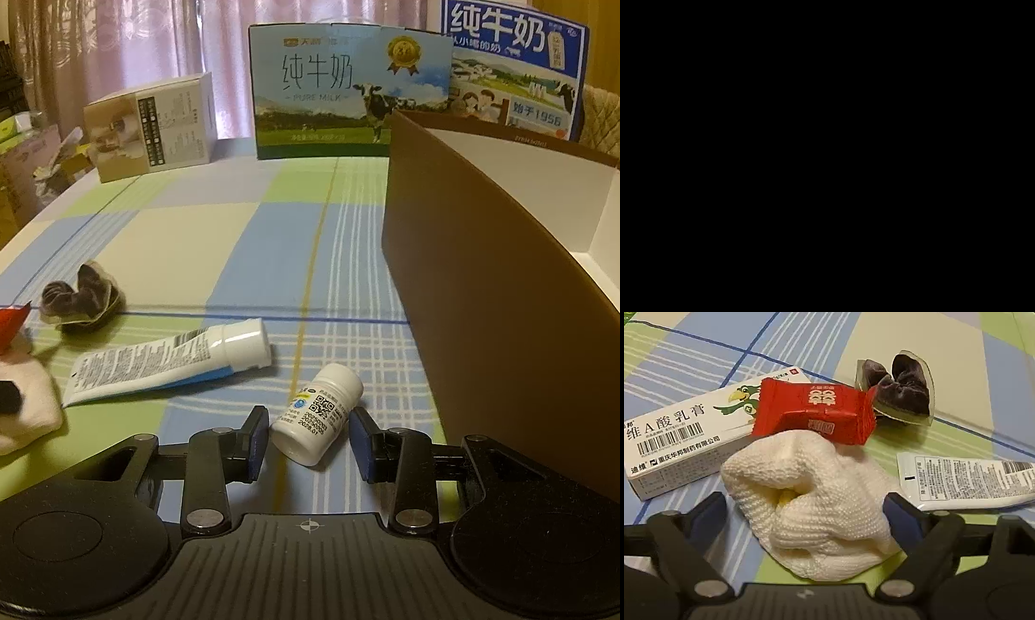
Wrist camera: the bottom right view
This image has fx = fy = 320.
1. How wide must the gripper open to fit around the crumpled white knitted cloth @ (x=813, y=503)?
2.8 inches
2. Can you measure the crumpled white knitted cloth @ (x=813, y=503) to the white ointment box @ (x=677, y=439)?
3.2 inches
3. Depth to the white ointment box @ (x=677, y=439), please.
6.3 inches
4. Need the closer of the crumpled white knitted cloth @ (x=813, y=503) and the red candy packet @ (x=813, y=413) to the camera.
the crumpled white knitted cloth
